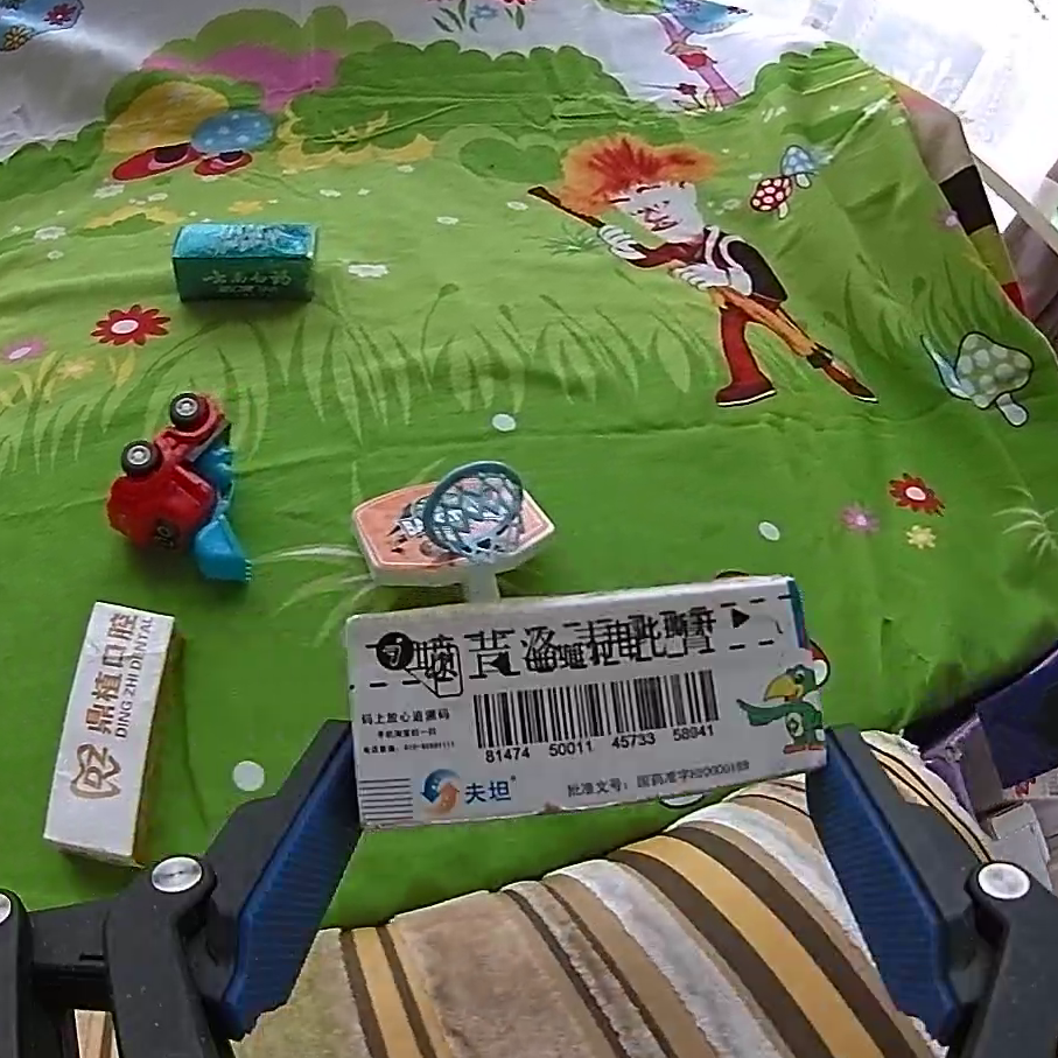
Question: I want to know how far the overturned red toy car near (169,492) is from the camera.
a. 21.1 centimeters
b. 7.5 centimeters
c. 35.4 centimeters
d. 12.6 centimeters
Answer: a

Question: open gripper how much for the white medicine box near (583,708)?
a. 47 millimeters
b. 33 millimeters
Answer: b

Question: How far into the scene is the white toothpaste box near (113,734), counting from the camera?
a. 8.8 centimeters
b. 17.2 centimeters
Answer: b

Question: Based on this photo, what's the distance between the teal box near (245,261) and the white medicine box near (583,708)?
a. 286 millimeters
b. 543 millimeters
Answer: a

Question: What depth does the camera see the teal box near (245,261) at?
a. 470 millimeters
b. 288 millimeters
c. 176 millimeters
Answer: b

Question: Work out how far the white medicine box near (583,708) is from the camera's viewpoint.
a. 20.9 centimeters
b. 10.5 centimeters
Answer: b

